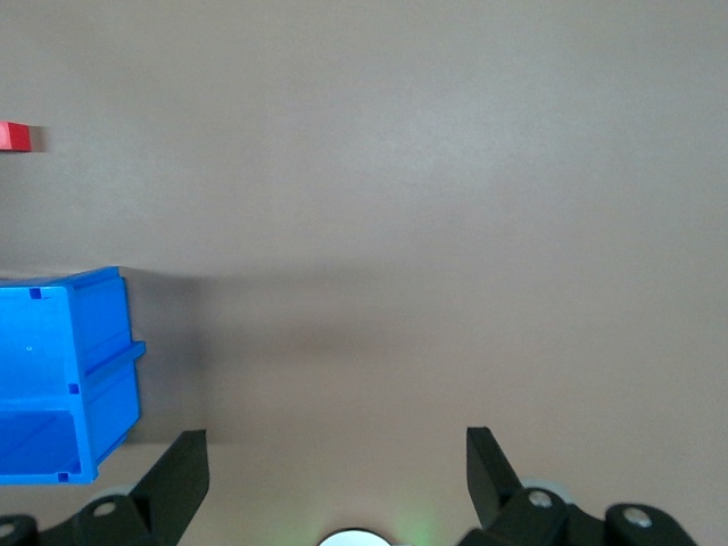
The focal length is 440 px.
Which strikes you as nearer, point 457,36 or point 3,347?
point 457,36

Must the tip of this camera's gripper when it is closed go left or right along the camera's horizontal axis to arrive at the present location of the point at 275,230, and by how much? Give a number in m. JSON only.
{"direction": "left", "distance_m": 0.118}

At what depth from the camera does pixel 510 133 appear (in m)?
0.594

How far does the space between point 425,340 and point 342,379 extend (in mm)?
137

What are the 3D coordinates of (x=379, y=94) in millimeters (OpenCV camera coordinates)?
(17, -242, 590)

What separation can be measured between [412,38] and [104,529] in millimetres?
616

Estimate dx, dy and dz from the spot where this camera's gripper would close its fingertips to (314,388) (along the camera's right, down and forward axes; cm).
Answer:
(-6.8, 11.2, 50.1)

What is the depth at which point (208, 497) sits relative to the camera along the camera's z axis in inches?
27.67

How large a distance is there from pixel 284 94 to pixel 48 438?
22.81 inches

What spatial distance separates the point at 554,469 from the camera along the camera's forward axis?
67.8cm

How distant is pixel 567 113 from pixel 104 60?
0.629m

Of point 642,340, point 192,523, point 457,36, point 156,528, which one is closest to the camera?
point 156,528

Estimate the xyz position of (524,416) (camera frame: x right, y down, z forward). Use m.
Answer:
(0.240, 0.215, 0.664)

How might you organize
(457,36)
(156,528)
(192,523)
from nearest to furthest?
(156,528), (457,36), (192,523)

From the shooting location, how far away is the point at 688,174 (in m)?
0.596

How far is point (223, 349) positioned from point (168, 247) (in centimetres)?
17.0

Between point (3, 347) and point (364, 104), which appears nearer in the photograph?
point (364, 104)

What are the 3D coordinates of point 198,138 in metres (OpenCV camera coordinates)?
(-0.232, -0.189, 0.606)

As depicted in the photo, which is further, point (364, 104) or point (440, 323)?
point (440, 323)

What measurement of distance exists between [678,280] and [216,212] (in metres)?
0.664

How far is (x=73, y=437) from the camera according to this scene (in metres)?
0.608

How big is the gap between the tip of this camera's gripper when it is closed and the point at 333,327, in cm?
48.5

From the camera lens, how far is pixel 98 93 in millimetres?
598

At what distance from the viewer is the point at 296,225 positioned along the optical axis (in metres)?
0.623

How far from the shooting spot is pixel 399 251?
2.054ft

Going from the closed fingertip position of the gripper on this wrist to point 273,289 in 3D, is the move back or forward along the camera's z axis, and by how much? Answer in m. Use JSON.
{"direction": "forward", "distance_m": 0.476}

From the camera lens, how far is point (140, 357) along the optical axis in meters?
0.664
